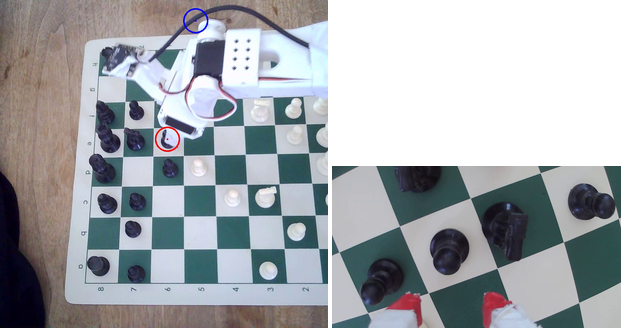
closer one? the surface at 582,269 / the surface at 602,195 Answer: surface at 602,195
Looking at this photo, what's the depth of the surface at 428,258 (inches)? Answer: 5.8
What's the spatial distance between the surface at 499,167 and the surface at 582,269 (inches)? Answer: 2.8
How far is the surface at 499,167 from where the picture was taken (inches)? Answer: 5.5
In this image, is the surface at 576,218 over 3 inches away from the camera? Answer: Yep
